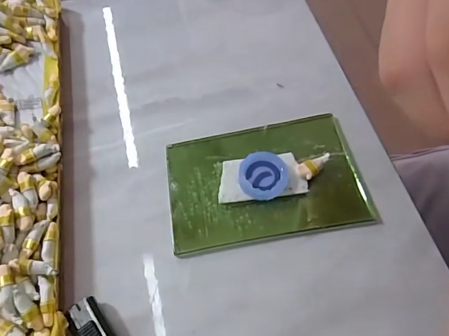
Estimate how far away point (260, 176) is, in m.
0.204
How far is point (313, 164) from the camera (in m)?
0.207
